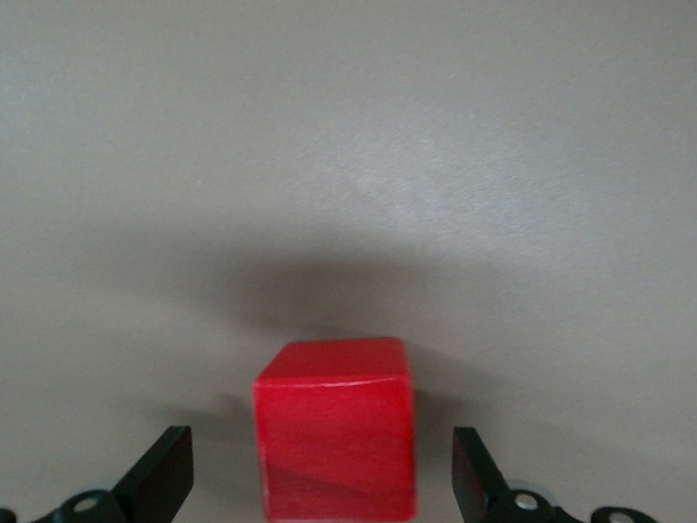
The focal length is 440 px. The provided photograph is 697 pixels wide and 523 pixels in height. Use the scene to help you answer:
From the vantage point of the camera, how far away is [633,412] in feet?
0.547

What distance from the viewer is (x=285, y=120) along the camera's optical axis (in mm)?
164

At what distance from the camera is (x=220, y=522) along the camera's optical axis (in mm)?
183

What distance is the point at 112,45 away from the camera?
165 mm

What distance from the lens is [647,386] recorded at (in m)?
0.165

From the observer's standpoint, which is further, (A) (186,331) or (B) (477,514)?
(A) (186,331)

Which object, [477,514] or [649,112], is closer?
[477,514]

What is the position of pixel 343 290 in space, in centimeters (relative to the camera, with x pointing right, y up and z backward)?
(-0.2, -1.1, -16.9)

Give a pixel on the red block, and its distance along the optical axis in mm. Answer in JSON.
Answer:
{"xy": [334, 431], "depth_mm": 124}

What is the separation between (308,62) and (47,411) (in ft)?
0.577

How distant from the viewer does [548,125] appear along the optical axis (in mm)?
158

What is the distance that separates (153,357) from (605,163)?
0.187 metres

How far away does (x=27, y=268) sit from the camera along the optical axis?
17.6 centimetres

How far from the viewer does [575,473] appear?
171 mm

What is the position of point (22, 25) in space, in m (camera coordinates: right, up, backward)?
(-0.122, 0.088, -0.166)

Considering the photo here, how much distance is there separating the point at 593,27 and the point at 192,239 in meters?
0.164

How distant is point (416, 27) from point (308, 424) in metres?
0.138

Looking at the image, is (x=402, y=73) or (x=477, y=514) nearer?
(x=477, y=514)
